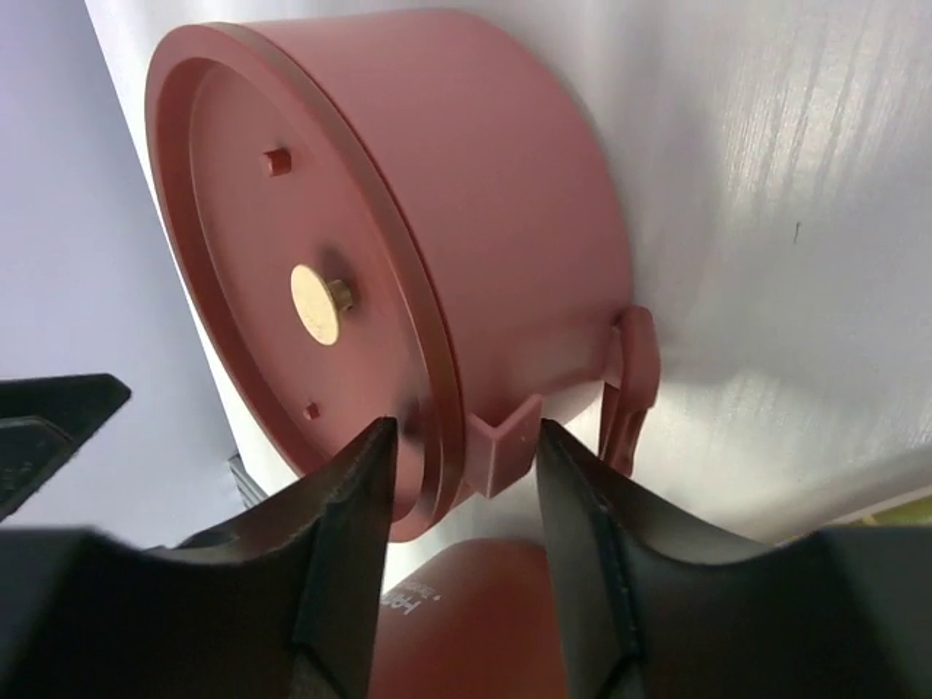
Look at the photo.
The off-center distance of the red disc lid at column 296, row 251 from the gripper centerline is 45 mm to the left.
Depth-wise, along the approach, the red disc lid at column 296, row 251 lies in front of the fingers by 38 mm.
